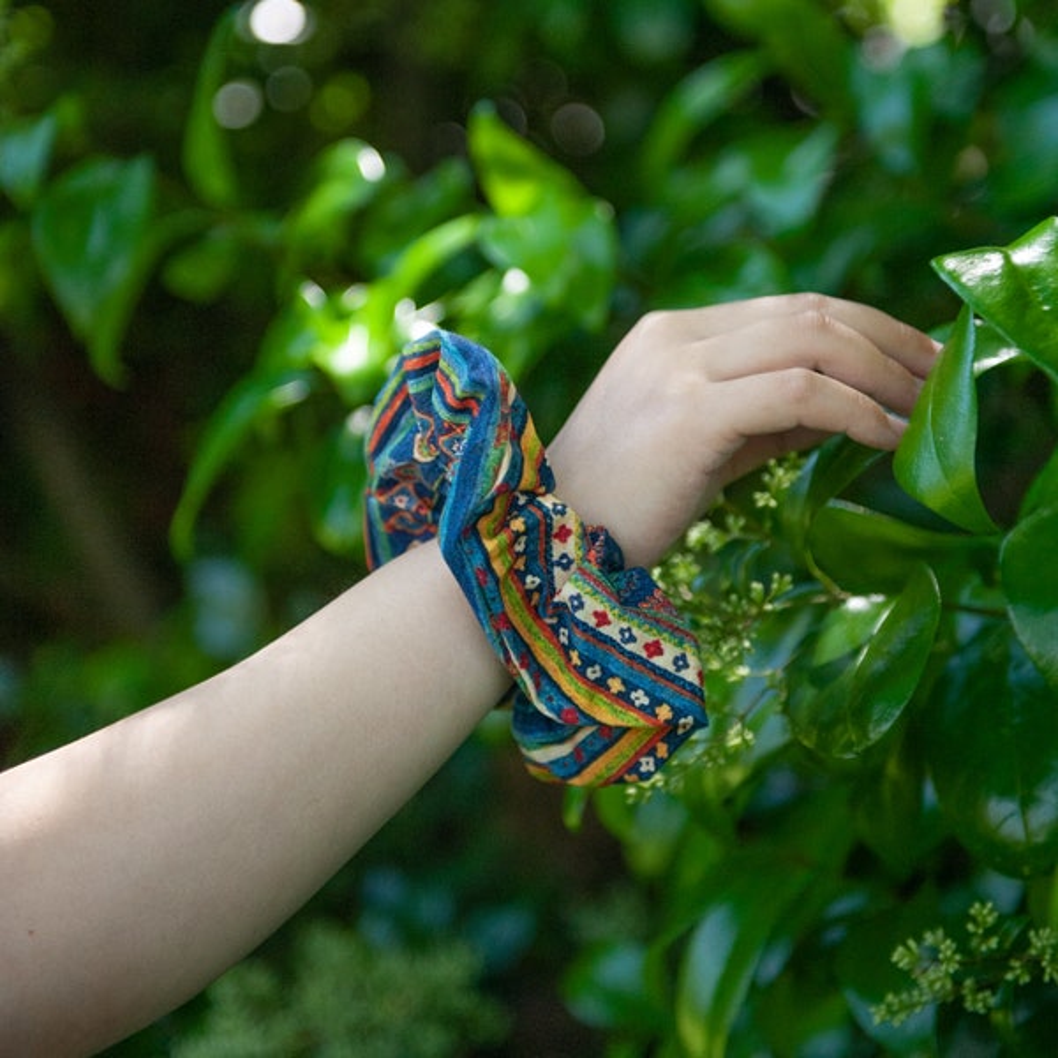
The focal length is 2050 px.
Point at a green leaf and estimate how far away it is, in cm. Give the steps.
Position in the image: (97, 249)
Edges: (99, 159), (101, 376)
Apparent size = sqrt((101 - 99)^2 + (376 - 159)^2) = 217 px
Actual size ≈ 8.6 cm
Distance = focal length * actual size / apparent size = 2050 * 8.6 / 217 = 81.2 cm
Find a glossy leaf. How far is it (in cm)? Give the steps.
Position in the image: (947, 438)
Edges: (944, 517), (963, 309)
Apparent size = sqrt((963 - 944)^2 + (517 - 309)^2) = 209 px
Actual size ≈ 5.2 cm
Distance = focal length * actual size / apparent size = 2050 * 5.2 / 209 = 51.0 cm
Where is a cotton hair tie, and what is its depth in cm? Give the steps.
Position in the image: (531, 568)
Edges: (397, 364), (655, 769)
Apparent size = sqrt((655 - 397)^2 + (769 - 364)^2) = 480 px
Actual size ≈ 12.8 cm
Distance = focal length * actual size / apparent size = 2050 * 12.8 / 480 = 54.7 cm
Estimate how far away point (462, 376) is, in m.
0.549
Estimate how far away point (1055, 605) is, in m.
0.493
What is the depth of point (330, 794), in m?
0.533
